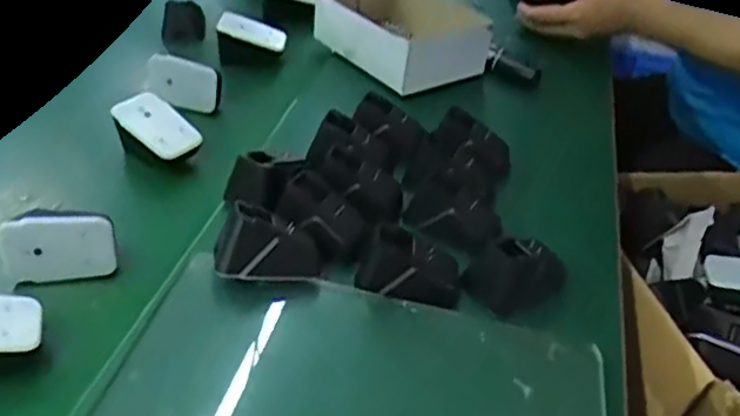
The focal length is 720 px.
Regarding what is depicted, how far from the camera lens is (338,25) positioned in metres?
0.739

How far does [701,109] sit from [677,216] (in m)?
0.228

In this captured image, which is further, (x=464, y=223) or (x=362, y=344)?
(x=464, y=223)

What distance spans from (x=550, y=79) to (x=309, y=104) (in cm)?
27.3

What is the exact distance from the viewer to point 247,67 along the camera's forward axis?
2.413 ft

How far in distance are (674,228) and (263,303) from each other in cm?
47.5

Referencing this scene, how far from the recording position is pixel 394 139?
0.603 m

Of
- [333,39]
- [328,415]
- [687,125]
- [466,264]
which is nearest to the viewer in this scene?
[328,415]

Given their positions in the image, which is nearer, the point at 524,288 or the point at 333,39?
the point at 524,288

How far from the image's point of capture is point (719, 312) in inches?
23.55

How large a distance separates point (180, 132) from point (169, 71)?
101 millimetres

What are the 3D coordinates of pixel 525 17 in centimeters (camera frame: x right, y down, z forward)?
(18.6, -22.8, 85.4)

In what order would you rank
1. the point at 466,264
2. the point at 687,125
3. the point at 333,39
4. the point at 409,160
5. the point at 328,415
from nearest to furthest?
the point at 328,415 < the point at 466,264 < the point at 409,160 < the point at 333,39 < the point at 687,125

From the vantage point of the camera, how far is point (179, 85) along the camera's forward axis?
2.140 ft

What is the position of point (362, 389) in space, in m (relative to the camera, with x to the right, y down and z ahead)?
(-0.005, 0.114, 0.450)

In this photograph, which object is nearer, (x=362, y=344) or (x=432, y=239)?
(x=362, y=344)

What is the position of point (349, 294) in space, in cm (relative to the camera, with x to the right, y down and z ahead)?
(-1.4, 5.7, 47.4)

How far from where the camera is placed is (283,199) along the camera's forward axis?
0.505m

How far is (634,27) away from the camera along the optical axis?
1.001 meters

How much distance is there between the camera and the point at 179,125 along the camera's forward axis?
1.909 ft

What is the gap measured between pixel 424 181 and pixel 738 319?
0.940ft

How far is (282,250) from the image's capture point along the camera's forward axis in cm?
46.6

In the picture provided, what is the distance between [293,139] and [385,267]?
29.1 centimetres
